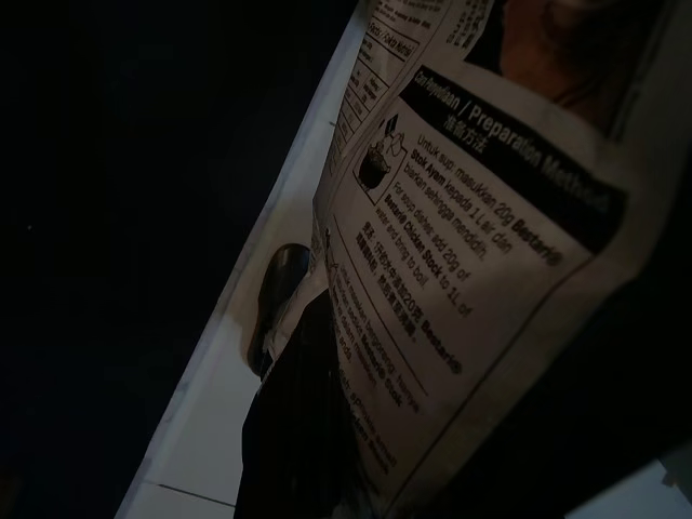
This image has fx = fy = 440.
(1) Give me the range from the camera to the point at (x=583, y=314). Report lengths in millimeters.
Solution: It's roughly 61 mm from the lens.
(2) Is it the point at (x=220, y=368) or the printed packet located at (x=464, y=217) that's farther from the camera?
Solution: The point at (x=220, y=368) lies farther out.
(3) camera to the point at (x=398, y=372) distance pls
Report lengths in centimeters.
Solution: Somewhere near 6.6 cm.
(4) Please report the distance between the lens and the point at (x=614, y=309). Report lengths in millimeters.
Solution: 59 mm from the camera.
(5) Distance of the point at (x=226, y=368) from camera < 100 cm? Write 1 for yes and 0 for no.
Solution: 1
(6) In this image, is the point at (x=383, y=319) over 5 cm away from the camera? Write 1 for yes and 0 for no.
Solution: 1
